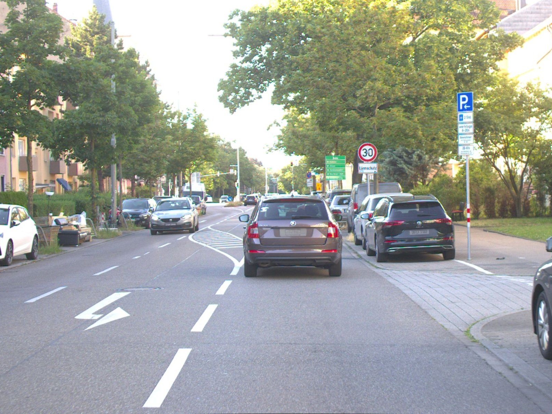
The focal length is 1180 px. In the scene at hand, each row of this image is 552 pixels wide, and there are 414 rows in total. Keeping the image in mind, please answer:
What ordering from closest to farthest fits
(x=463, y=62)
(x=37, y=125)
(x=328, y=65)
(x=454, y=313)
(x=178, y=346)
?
(x=178, y=346) < (x=454, y=313) < (x=37, y=125) < (x=328, y=65) < (x=463, y=62)

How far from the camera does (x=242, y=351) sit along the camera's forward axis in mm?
11416

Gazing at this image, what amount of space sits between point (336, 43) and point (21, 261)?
12.4 metres

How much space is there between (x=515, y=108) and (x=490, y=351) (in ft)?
128

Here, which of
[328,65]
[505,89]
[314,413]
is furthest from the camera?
[505,89]

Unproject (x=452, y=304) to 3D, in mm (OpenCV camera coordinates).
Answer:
(2374, 1308, 15879)

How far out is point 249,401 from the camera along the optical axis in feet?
28.5

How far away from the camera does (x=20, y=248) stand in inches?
1127

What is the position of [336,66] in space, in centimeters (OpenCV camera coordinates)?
(195, -453, 3819)

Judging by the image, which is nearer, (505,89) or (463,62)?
(463,62)

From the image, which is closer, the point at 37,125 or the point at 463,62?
the point at 37,125

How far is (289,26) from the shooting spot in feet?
142

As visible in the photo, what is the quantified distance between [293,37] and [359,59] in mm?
6952

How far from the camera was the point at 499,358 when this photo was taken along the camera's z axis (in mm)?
10995

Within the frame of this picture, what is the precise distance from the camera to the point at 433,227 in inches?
1002

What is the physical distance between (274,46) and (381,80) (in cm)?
1016

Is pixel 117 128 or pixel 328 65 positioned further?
pixel 117 128

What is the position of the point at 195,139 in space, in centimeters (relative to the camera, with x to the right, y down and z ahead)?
(-540, -444, 7886)

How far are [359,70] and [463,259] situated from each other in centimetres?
1116

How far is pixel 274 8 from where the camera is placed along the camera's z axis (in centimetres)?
4532

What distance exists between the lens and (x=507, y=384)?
374 inches

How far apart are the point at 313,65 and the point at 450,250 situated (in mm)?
13202

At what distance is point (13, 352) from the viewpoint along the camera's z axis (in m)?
11.8
